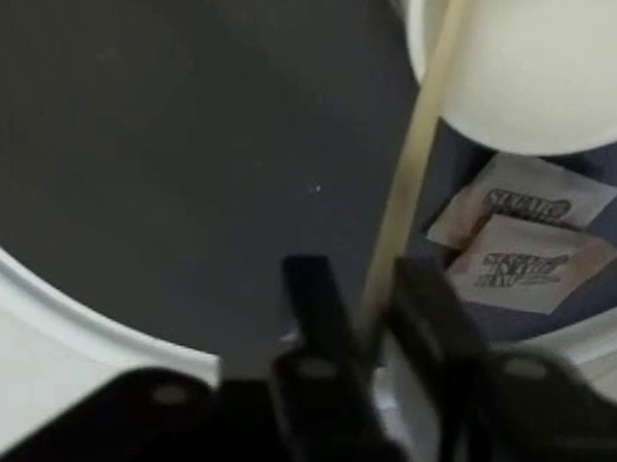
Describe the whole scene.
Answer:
A black gripper reaches in from the bottom of the view, with a thin pale stick between its fingers. Below is a dark round surface with a white rim, holding two small printed paper packets. A round white object, possibly a cup or bowl, is partly visible at the top right.
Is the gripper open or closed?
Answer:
It looks mostly closed, with its fingers around a thin pale stick.
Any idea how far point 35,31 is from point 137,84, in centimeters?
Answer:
3.9 centimetres
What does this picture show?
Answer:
It shows a black robot gripper with a thin pale stick at its fingers, above a dark round surface with two paper packets and a round white object on it.
